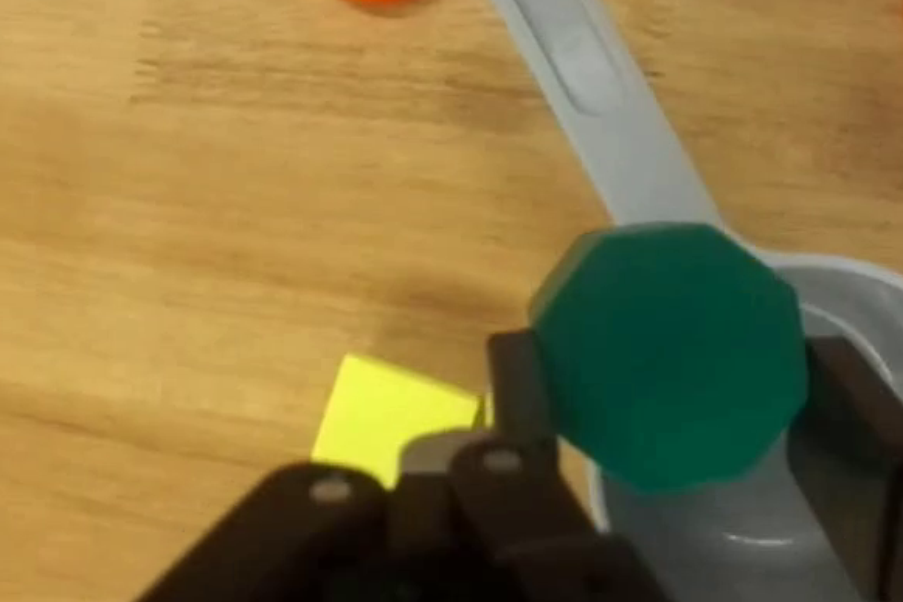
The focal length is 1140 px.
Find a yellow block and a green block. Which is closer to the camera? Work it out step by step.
Yellow block: pixel (391, 405), depth ≈ 26.5 cm
Green block: pixel (661, 315), depth ≈ 16.0 cm
Compare the depths: 16.0 < 26.5
Closer to the camera: green block
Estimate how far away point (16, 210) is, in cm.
30.4
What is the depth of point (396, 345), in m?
0.293
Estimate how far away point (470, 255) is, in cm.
29.0
